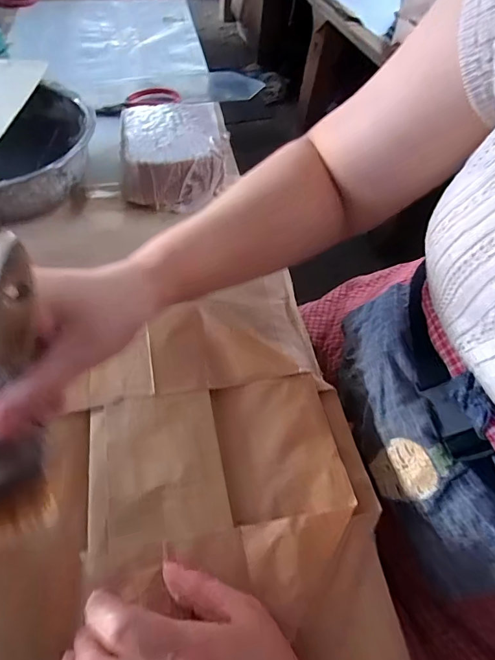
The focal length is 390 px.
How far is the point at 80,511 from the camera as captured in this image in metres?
0.271

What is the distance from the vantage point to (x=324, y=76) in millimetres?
1309

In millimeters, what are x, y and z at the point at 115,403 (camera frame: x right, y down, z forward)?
(-105, 56, 301)

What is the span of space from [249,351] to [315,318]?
0.573 ft

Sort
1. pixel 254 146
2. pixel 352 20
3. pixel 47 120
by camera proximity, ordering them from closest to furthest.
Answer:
pixel 47 120, pixel 352 20, pixel 254 146

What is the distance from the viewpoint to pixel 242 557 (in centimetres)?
26.4

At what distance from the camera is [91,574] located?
0.251 metres

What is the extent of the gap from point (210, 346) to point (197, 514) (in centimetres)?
12.4

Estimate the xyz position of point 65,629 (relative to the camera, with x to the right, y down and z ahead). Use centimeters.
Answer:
(-11.2, 17.9, 24.3)

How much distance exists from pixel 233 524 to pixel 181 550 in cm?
3.7

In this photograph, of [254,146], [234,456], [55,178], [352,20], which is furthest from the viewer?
[254,146]

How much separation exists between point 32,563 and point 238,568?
12.9cm

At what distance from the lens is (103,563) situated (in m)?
0.253

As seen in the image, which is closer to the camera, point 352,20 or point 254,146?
point 352,20

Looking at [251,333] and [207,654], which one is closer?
[207,654]

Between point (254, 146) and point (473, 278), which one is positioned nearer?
point (473, 278)

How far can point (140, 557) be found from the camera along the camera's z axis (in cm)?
25.6

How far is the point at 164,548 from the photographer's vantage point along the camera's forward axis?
260mm

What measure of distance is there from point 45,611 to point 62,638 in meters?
0.018

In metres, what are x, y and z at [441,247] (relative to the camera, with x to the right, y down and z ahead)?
(0.116, -0.052, 0.245)

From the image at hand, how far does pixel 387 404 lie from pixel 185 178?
30.0 cm

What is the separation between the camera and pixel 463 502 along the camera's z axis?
0.292 meters

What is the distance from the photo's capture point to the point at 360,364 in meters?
0.361
